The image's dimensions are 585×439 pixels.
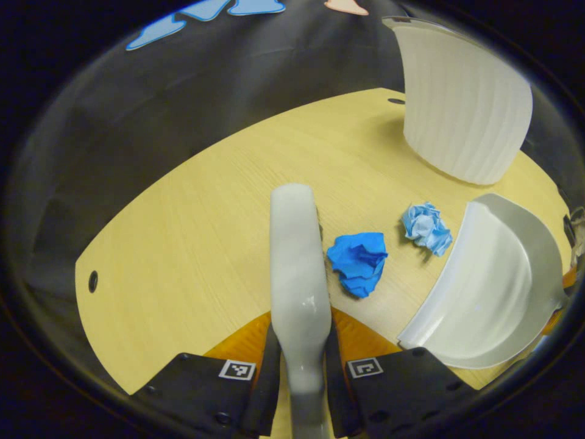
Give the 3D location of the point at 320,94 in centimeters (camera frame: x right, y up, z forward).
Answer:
(7.1, 38.2, 41.5)

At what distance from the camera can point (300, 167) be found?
0.27 m

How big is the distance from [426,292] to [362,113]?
40.5cm

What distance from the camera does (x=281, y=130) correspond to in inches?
13.64

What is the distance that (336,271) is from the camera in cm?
17.4

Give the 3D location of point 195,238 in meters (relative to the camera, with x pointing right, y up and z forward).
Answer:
(-0.125, -0.028, 0.225)

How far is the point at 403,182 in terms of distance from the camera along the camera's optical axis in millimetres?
220

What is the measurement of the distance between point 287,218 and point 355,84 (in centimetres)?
58.4

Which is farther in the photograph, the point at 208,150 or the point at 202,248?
the point at 208,150

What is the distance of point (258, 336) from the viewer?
0.10 meters

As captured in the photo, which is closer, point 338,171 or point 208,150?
point 338,171

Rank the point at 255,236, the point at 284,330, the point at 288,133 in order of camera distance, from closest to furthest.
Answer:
the point at 284,330
the point at 255,236
the point at 288,133

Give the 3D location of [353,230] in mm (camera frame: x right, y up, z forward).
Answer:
(64, -13, 195)

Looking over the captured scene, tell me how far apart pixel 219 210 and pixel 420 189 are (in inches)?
10.60

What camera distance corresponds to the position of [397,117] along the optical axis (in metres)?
0.32

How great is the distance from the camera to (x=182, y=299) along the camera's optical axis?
0.584 ft

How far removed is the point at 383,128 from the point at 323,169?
18.1 cm

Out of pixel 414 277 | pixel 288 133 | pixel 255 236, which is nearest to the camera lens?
pixel 414 277

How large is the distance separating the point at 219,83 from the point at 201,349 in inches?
19.21

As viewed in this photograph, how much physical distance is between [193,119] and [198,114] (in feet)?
0.06

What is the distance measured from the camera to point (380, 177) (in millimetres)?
231

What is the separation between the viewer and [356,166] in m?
0.25

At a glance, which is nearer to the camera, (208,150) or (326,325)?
(326,325)
